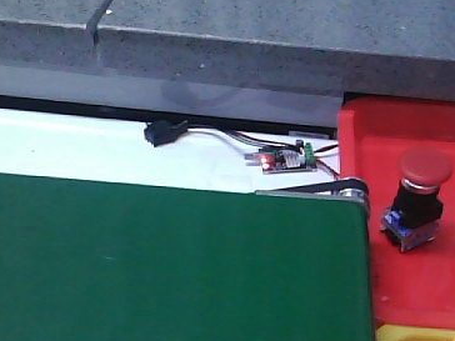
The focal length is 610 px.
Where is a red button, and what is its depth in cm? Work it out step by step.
Location: (426, 166)
Edge pixels: (400, 166), (451, 166)
Size in pixels = 451 − 400 = 51 px
Physical size ≈ 3.5 cm
Distance from the camera = focal length × physical size ÷ size in pixels = 610 × 3.5 ÷ 51 = 41.9 cm
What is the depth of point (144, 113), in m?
0.599
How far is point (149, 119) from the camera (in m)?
0.597
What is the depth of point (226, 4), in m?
0.564
